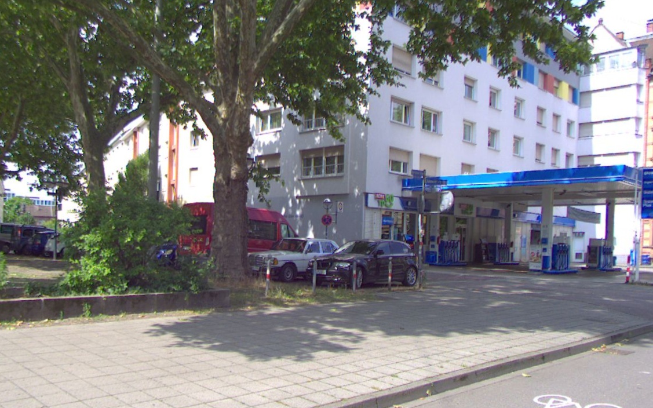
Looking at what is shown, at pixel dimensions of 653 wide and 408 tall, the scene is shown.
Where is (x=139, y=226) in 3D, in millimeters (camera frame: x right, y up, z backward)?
(-3188, -351, -9459)

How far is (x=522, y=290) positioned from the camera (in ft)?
62.2

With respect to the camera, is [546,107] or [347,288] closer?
[347,288]

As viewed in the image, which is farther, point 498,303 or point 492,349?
point 498,303

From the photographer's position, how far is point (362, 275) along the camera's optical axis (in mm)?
16713

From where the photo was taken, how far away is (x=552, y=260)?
104ft

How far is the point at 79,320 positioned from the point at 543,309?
10.3m

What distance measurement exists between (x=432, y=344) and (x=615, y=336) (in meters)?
4.24

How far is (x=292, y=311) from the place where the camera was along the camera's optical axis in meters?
10.5

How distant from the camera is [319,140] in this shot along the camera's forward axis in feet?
112

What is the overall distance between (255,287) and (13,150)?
86.8ft

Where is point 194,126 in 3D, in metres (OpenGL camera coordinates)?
(-4.88, 2.77, -21.01)

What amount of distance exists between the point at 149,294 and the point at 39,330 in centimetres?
237

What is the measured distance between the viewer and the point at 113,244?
9.38 m

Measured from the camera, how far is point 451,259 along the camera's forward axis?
37.0 metres

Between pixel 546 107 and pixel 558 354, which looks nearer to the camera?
pixel 558 354

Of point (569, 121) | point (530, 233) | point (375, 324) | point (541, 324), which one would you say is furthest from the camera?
point (569, 121)

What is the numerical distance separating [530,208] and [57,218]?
4321 centimetres

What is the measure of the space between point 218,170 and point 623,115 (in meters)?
49.0

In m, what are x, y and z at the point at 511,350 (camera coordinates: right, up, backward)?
(2.53, -1.97, -8.40)

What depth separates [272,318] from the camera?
31.5ft

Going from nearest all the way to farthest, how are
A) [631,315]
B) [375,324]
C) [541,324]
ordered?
1. [375,324]
2. [541,324]
3. [631,315]

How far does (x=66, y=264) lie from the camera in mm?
9473
